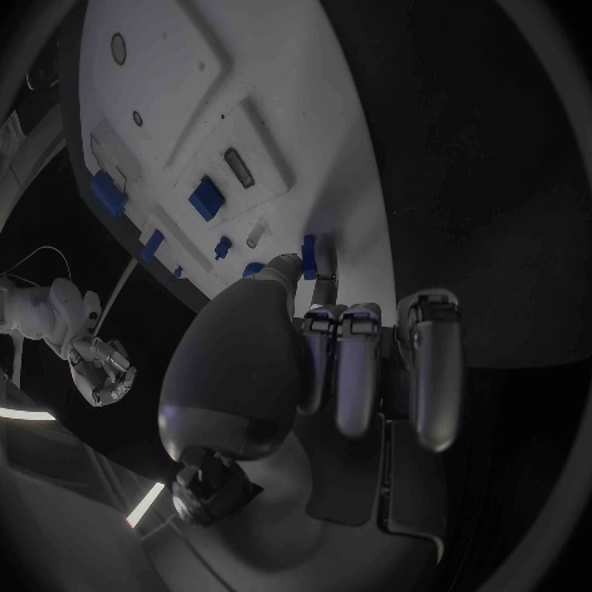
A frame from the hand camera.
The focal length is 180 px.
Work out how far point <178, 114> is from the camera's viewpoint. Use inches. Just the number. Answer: 3.1
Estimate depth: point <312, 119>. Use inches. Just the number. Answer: 2.9
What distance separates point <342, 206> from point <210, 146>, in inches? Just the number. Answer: 3.6
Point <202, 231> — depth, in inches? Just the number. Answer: 7.4
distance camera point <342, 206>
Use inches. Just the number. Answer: 4.3
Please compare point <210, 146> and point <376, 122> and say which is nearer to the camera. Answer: point <376, 122>
